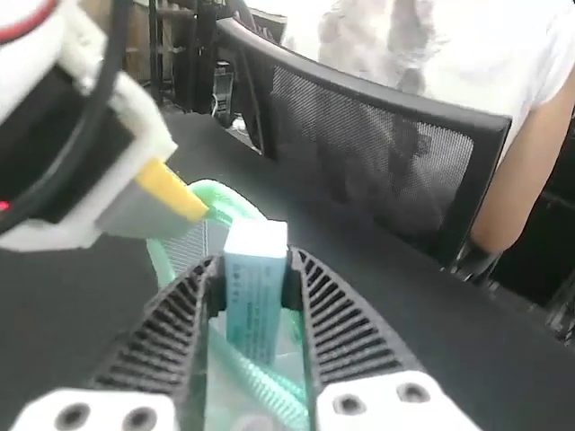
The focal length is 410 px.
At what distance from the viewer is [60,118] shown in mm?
114

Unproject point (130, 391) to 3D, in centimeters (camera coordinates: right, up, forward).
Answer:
(-3.0, -3.6, 8.1)

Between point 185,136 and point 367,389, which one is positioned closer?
point 367,389

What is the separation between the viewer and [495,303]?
0.445m

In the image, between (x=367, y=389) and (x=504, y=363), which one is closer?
(x=367, y=389)

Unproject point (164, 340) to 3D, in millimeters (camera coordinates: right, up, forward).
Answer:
(-27, -30, 94)

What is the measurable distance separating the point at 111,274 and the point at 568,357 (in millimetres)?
449

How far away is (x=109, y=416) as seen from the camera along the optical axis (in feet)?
0.234

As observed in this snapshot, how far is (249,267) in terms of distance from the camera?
0.130 meters

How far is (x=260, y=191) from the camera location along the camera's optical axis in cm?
55.1

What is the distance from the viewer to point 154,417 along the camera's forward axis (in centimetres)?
7.3

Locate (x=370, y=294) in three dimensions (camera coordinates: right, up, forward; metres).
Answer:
(0.092, -0.088, 0.425)

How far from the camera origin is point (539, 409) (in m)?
0.346

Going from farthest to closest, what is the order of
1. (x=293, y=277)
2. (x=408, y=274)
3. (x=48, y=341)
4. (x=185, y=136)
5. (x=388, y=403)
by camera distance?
(x=185, y=136) > (x=408, y=274) > (x=48, y=341) > (x=293, y=277) > (x=388, y=403)

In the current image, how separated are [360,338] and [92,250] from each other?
37.6 cm

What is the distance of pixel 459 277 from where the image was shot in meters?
0.472

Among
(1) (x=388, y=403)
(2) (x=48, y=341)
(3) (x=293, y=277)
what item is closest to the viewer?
(1) (x=388, y=403)

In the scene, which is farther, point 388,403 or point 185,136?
point 185,136

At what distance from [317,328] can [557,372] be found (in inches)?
15.57

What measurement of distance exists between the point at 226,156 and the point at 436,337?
15.06 inches

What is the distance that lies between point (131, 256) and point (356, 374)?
36.6 centimetres

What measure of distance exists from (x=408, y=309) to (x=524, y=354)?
0.113 m

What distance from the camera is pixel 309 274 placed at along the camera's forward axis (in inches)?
4.79
